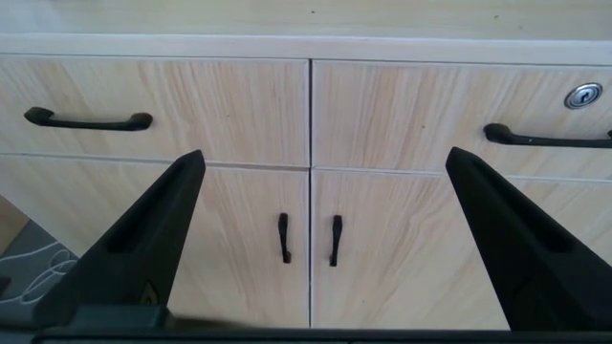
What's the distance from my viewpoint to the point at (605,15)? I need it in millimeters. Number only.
247

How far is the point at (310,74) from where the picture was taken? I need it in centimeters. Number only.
26.9

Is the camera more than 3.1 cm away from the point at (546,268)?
yes

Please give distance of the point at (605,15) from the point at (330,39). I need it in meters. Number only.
0.220

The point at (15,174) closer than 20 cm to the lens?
no

